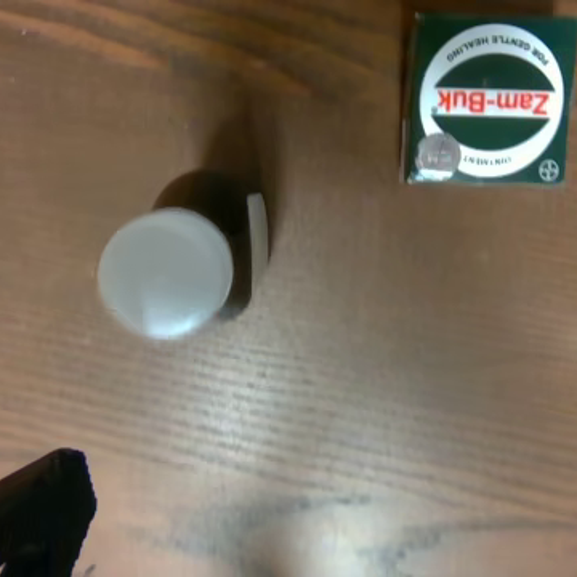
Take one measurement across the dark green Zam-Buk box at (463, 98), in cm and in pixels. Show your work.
Actual span ≈ 6.3 cm
Opposite edges: (405, 97), (569, 102)
Span in the image = √((569 − 405)² + (102 − 97)²) = 164 px
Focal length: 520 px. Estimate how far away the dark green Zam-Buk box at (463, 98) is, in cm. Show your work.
Depth = focal length × actual span / span in the image = 520 × 6.3 / 164 = 20.0 cm
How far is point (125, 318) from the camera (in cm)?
12.5
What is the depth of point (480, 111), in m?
0.199
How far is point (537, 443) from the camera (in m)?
0.254
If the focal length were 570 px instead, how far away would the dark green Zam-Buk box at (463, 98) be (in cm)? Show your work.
Depth = focal length × actual span / span in the image = 570 × 6.3 / 164 = 21.9 cm
